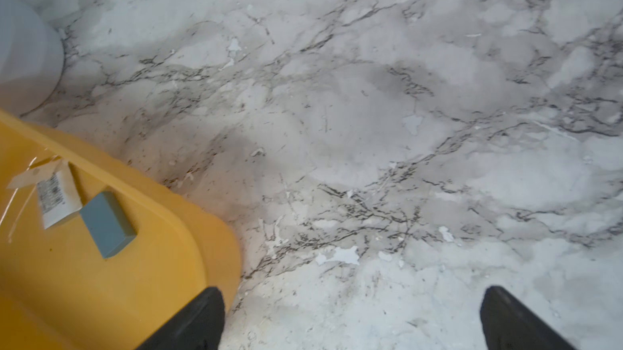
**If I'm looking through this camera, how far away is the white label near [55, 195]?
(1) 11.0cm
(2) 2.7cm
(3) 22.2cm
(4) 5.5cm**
(3) 22.2cm

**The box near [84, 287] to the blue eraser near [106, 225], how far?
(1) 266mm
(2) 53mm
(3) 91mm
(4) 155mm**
(2) 53mm

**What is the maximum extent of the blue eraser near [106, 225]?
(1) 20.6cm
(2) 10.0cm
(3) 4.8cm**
(3) 4.8cm

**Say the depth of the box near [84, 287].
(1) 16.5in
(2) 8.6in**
(2) 8.6in

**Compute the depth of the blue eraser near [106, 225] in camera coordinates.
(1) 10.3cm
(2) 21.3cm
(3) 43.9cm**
(2) 21.3cm

